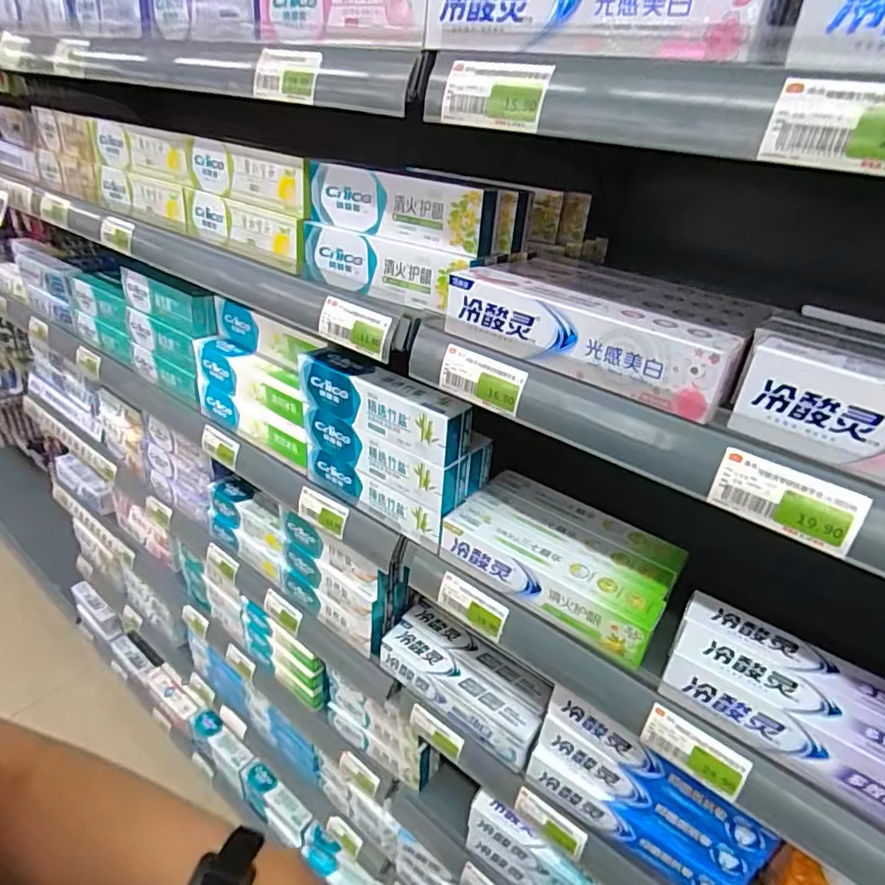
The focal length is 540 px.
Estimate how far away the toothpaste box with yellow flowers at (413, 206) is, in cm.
50.8
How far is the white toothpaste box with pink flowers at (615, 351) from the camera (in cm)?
42.0
